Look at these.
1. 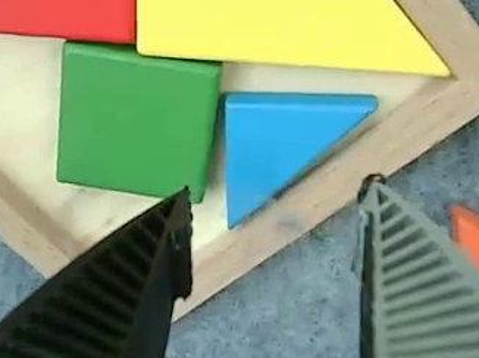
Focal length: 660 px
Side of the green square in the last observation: left.
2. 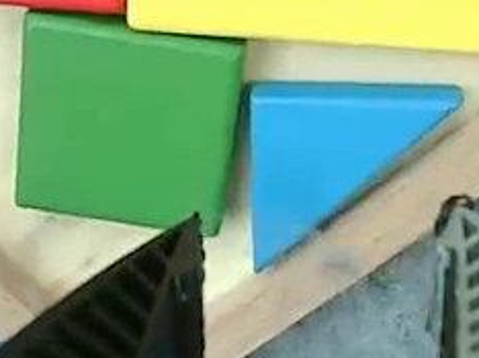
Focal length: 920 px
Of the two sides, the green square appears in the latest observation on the left.
